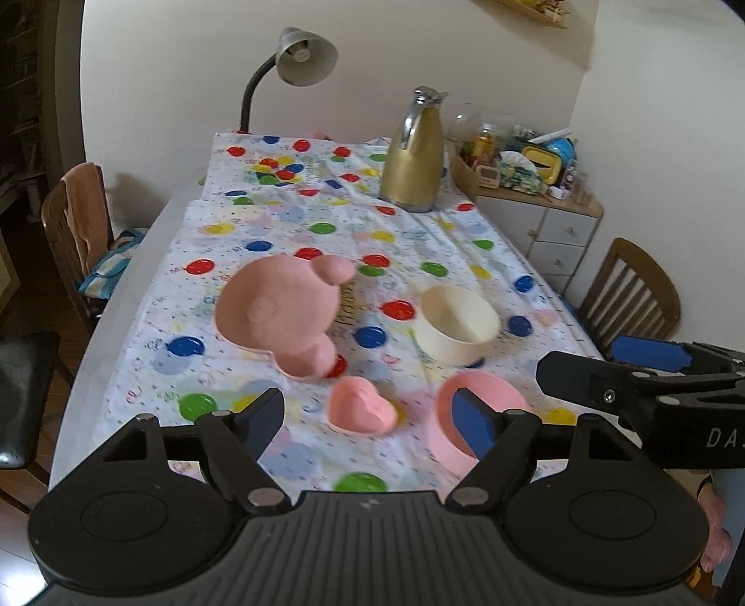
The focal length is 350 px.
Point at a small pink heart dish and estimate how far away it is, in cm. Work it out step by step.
Position in the image: (361, 413)
Endpoints: (329, 399), (398, 416)
Span in the image = √((398 − 329)² + (416 − 399)²) = 71 px
True span ≈ 7.6 cm
Distance from the camera = focal length × true span ÷ span in the image = 350 × 7.6 ÷ 71 = 37.5 cm
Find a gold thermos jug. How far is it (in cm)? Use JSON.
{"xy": [412, 154], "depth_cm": 70.9}
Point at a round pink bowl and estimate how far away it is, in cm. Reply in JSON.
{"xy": [503, 394], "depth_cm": 36.6}
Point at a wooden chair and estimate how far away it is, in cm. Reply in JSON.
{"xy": [629, 289], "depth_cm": 97.7}
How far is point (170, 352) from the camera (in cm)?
38.5
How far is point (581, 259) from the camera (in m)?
1.220
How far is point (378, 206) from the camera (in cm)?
73.5
